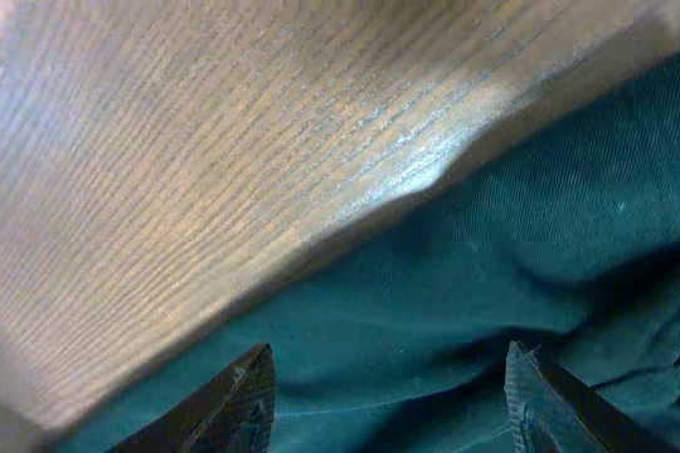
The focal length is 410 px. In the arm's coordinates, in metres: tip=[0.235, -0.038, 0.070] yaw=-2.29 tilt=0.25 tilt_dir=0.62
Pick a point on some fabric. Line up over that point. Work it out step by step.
Fabric: pixel (602, 252)
Spot straight below the gripper: (435, 241)
Gap right in the picture ~ 0.062 m
Gap up in the picture ~ 0.004 m
Picture right, in the arm's axes = (cos(yaw), sin(yaw)) = (cos(-2.29), sin(-2.29)) = (-0.659, -0.752)
Picture up, in the arm's axes = (-sin(yaw), cos(yaw)) = (0.752, -0.659)
Move = gap right * picture right + gap up * picture up = 0.062 * (-0.659, -0.752) + 0.004 * (0.752, -0.659) = (-0.038, -0.049) m
Target = tip + move = (0.235, -0.038) + (-0.038, -0.049) = (0.197, -0.087) m
Length of the move = sqrt((-0.038)**2 + (-0.049)**2) = 0.062 m
Already lined up (within 0.02 m)? 0.062 >= 0.02, so no
